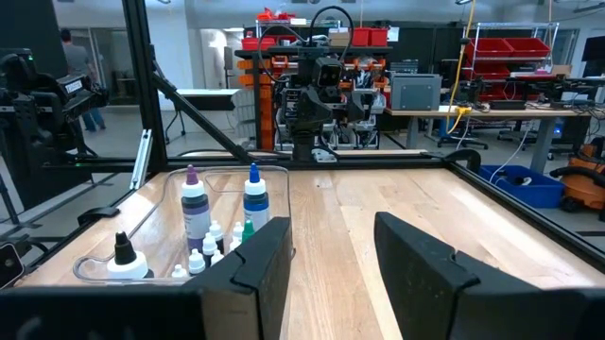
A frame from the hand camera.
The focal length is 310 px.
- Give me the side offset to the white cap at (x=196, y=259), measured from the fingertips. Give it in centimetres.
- Left: 13.4 cm.
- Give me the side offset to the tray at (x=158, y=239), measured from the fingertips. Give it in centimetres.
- Left: 23.4 cm.
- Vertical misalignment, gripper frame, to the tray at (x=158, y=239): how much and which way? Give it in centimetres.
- Down: 20.6 cm.
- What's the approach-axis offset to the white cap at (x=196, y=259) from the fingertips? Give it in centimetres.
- 19.5 cm.
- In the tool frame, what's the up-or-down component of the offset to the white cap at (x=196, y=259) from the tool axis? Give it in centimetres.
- Down: 16.1 cm.
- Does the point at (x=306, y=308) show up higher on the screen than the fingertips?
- No.
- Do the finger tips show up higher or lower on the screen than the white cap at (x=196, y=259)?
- Higher.
